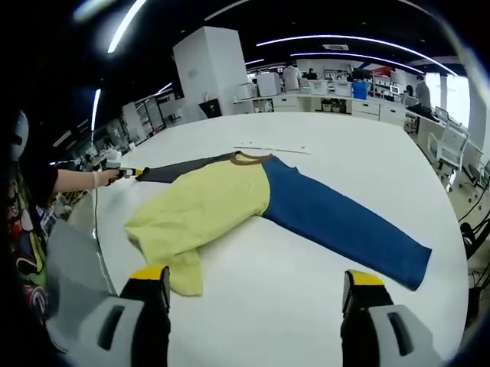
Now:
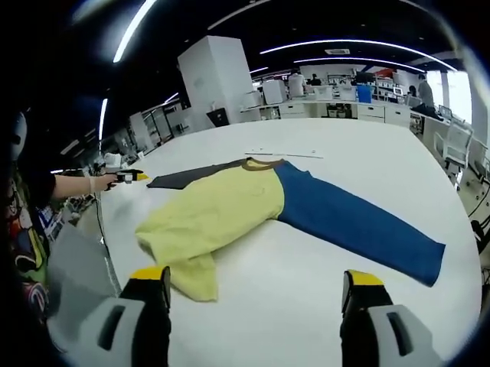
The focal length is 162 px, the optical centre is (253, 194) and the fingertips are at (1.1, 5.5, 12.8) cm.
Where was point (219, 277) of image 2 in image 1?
[203, 272]
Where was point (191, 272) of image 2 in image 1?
[177, 267]
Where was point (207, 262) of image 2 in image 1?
[193, 257]
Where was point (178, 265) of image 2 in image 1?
[165, 260]
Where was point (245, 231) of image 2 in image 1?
[230, 227]
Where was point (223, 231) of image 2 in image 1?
[209, 227]
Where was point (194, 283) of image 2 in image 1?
[181, 278]
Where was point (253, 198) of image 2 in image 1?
[239, 193]
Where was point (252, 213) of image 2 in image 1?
[238, 209]
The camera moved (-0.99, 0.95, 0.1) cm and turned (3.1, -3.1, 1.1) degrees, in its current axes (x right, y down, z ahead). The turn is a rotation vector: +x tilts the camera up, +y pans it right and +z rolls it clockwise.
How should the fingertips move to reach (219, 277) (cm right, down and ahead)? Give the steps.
In image 1: (203, 272)
Lens distortion: too large to triangulate
Depth ≈ 21.0 cm
Right of the camera ≈ -5.0 cm
Down from the camera ≈ 12.0 cm
Offset = (right, down, depth) - fingertips = (-5.0, 12.0, 21.0) - (1.1, 5.5, 12.8) = (-6.1, 6.5, 8.2) cm
If I closed now, would that point be between the fingertips? no
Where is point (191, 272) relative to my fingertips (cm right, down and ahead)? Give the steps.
In image 1: (177, 267)
Lens distortion: too large to triangulate
Depth ≈ 20.6 cm
Right of the camera ≈ -9.3 cm
Down from the camera ≈ 11.5 cm
Offset = (right, down, depth) - fingertips = (-9.3, 11.5, 20.6) - (1.1, 5.5, 12.8) = (-10.4, 6.0, 7.8) cm
If I closed now, would that point be between the fingertips? no
